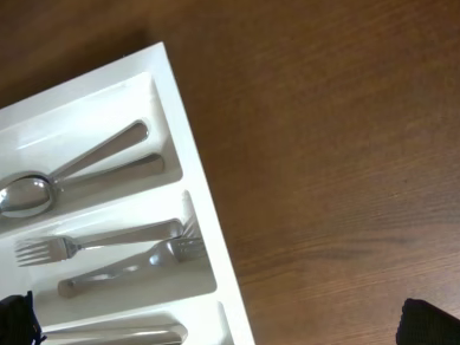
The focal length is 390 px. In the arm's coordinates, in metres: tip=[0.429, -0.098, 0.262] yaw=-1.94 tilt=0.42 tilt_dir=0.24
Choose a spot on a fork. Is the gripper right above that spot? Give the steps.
Fork: pixel (53, 249)
Where the gripper would land: (288, 189)
Gap right in the image ≈ -0.249 m
Gap up in the image ≈ -0.076 m
Image right, in the arm's axes = (cos(yaw), sin(yaw)) = (cos(-1.94), sin(-1.94)) = (-0.361, -0.933)
Image up, in the arm's axes = (-sin(yaw), cos(yaw)) = (0.933, -0.361)
Move = gap right · image right + gap up · image up = -0.249 · (-0.361, -0.933) + (-0.076) · (0.933, -0.361) = (0.019, 0.260) m
Target = tip + move = (0.429, -0.098) + (0.019, 0.260) = (0.448, 0.162) m
Length of the move = √(0.019² + 0.260²) = 0.261 m
Lined up (within 0.02 m)? 0.261 ≥ 0.02, so no
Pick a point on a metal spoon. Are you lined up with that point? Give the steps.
Metal spoon: pixel (24, 199)
Where the gripper would land: (288, 189)
Gap right in the image ≈ -0.273 m
Gap up in the image ≈ -0.019 m
Image right, in the arm's axes = (cos(yaw), sin(yaw)) = (cos(-1.94), sin(-1.94)) = (-0.361, -0.933)
Image up, in the arm's axes = (-sin(yaw), cos(yaw)) = (0.933, -0.361)
Move = gap right · image right + gap up · image up = -0.273 · (-0.361, -0.933) + (-0.019) · (0.933, -0.361) = (0.081, 0.262) m
Target = tip + move = (0.429, -0.098) + (0.081, 0.262) = (0.510, 0.164) m
Length of the move = √(0.081² + 0.262²) = 0.274 m
Lined up (within 0.02 m)? 0.274 ≥ 0.02, so no
